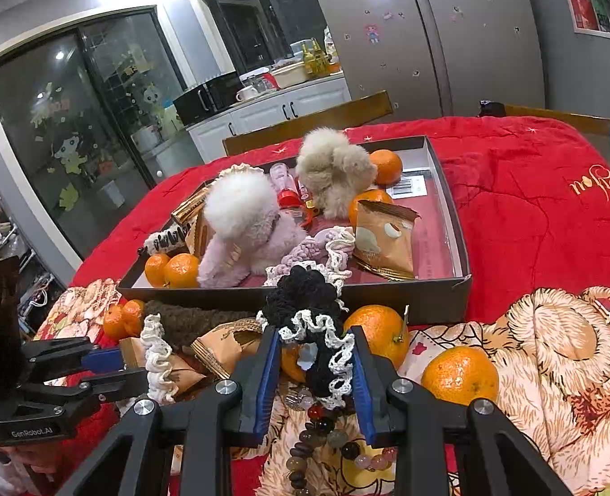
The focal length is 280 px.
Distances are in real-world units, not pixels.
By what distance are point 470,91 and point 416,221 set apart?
42.22 inches

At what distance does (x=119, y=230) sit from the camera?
1.726ft

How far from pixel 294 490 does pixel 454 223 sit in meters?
0.18

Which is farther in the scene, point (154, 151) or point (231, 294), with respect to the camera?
point (154, 151)

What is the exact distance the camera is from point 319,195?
0.25 metres

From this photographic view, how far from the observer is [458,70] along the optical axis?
2.686ft

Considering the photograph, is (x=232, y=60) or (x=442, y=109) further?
(x=232, y=60)

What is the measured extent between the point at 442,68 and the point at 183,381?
1.24 metres

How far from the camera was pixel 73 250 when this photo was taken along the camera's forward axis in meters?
1.18

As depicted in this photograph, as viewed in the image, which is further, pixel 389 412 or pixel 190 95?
pixel 190 95

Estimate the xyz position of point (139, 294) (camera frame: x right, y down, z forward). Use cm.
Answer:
(-15.7, 4.1, 22.5)

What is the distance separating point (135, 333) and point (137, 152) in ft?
6.28

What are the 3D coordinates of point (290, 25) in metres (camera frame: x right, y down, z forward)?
(-0.115, -1.635, 1.542)

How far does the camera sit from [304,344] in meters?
0.11

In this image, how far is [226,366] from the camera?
5.33 inches

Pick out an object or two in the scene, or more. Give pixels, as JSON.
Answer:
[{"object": "bead bracelet", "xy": [335, 462]}, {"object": "black scrunchie", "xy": [315, 309]}]

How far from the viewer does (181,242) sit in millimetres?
293

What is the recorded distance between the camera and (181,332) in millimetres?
174
